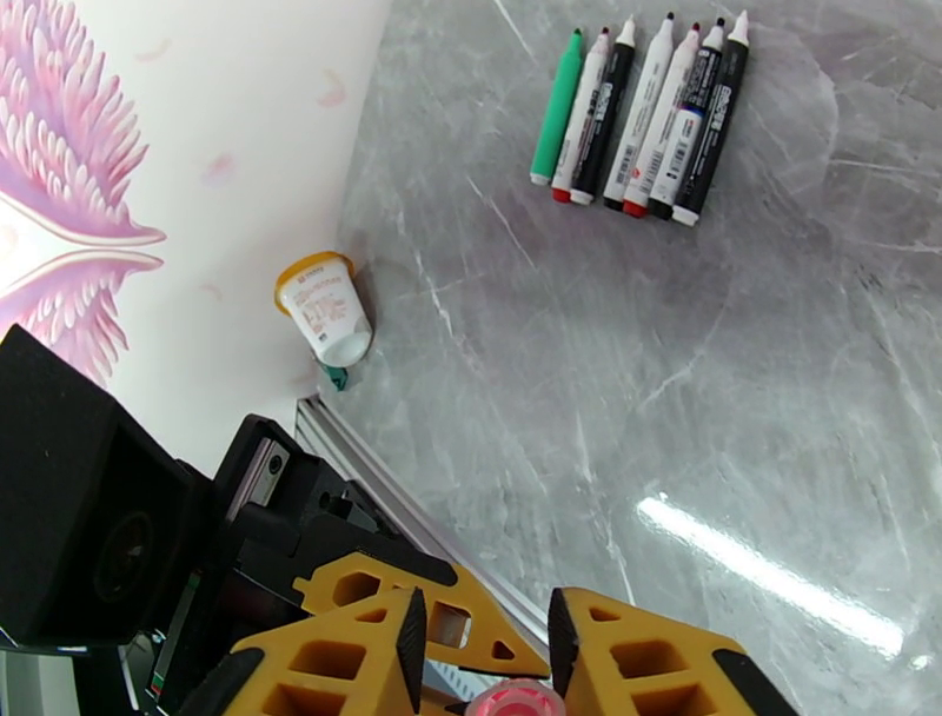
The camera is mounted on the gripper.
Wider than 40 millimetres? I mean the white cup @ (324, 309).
yep
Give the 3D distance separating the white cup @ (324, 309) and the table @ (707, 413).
390 millimetres
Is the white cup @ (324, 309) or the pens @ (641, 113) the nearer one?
the pens
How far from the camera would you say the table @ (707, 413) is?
243 millimetres
